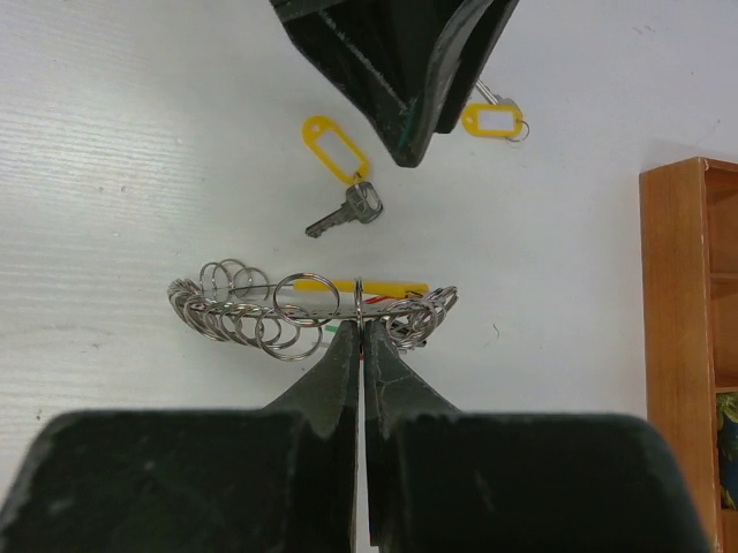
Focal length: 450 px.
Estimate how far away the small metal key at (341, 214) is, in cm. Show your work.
True span ≈ 5.2 cm
Opposite edges: (306, 234), (377, 195)
Span in the image = √((377 - 306)² + (234 - 195)²) = 81 px
Depth = focal length × true span / span in the image = 450 × 5.2 / 81 = 28.9 cm
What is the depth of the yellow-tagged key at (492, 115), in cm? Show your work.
True span ≈ 2.3 cm
Opposite edges: (492, 105), (492, 136)
Span in the image = 136 - 105 = 31 px
Depth = focal length × true span / span in the image = 450 × 2.3 / 31 = 33.4 cm
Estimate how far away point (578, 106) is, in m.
0.349
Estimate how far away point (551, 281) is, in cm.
32.9
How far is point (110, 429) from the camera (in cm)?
3.3
